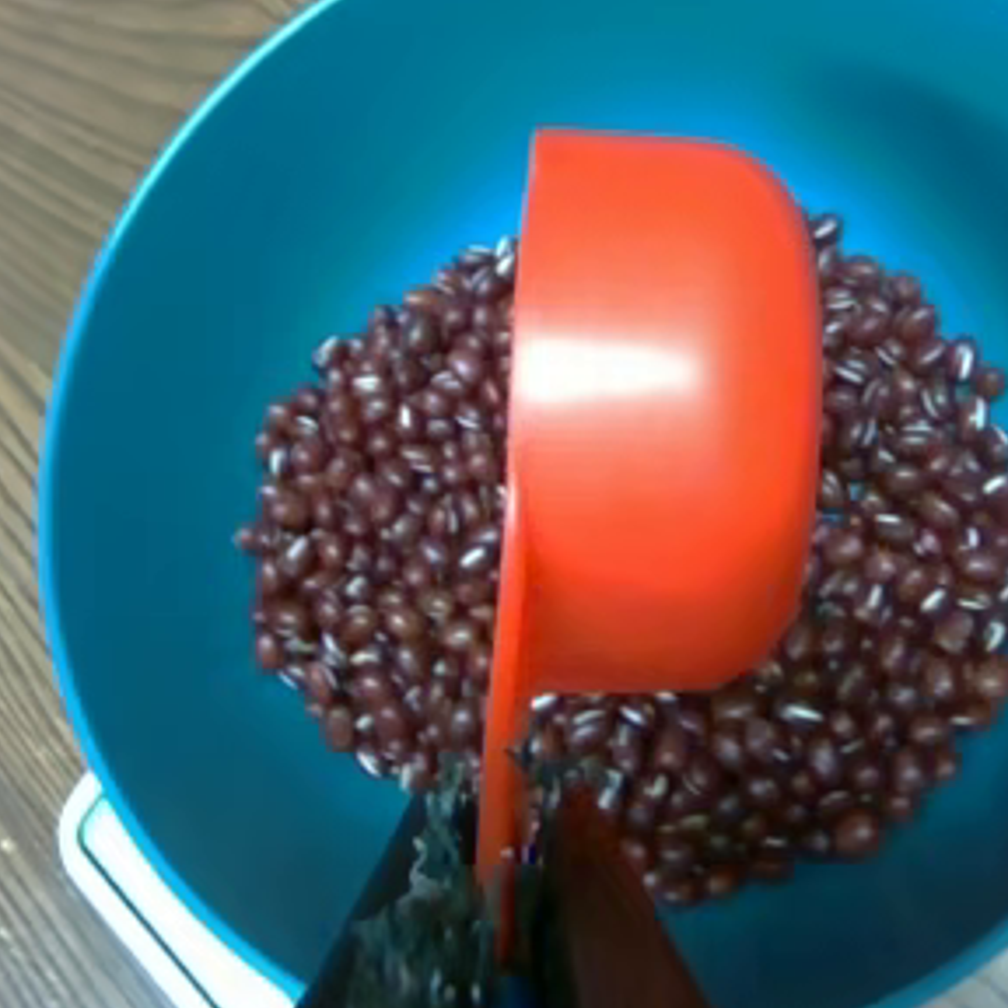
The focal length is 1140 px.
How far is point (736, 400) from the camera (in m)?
0.102
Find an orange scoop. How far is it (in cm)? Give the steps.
Pixel: (663, 467)
Edges: (510, 502), (810, 523)
Apparent size = √((810 - 510)² + (523 - 502)²) = 301 px
Real size ≈ 2.9 cm
Depth = focal length · real size / apparent size = 1140 · 2.9 / 301 = 11.0 cm
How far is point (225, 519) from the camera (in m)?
0.202
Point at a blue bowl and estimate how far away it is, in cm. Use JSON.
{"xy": [757, 15], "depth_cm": 18.6}
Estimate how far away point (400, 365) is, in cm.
21.5
